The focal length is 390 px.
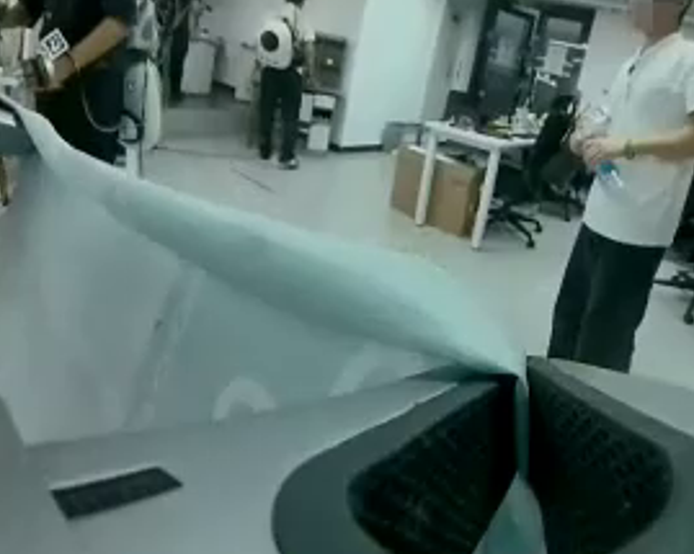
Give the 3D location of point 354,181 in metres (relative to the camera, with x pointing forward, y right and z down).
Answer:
(3.547, 0.043, -0.833)

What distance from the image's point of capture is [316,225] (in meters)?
2.669

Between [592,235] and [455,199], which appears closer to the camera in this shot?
[592,235]

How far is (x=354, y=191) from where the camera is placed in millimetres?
3323

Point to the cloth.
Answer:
(168, 253)

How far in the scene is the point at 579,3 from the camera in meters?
3.217

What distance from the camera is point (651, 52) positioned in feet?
2.413

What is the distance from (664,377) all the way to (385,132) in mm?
4154

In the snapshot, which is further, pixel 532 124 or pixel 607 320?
pixel 532 124

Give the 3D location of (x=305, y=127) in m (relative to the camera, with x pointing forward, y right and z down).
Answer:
(4.017, -0.485, -1.479)

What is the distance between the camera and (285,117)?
3506 millimetres

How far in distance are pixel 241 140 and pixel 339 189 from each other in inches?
66.39

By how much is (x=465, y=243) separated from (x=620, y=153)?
177.4 centimetres

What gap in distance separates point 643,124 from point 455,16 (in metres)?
4.856

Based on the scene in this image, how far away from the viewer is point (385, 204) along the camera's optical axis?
3.118 metres

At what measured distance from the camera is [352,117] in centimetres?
431.7

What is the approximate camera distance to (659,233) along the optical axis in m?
0.849

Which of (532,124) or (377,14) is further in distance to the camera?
(377,14)
